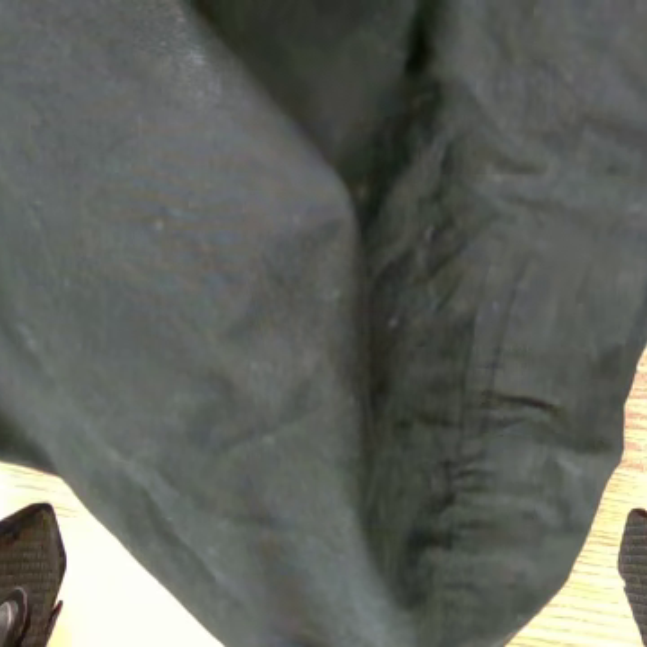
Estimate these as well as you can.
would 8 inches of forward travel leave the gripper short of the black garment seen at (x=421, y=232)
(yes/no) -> no
